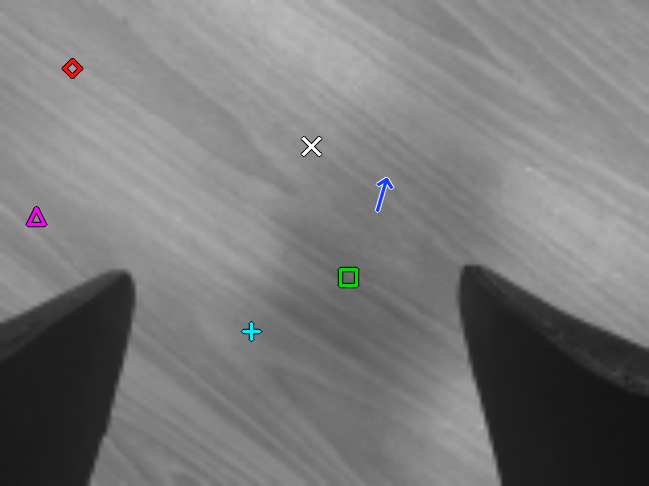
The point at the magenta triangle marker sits 23.2 cm from the camera.
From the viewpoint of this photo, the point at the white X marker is 21.0 cm away.
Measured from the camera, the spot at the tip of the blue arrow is 20.8 cm away.
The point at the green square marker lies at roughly 21.6 cm from the camera.
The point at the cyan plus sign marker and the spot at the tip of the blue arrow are 8.0 cm apart.
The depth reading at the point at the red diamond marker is 21.9 cm.
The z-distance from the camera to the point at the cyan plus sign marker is 22.6 cm.
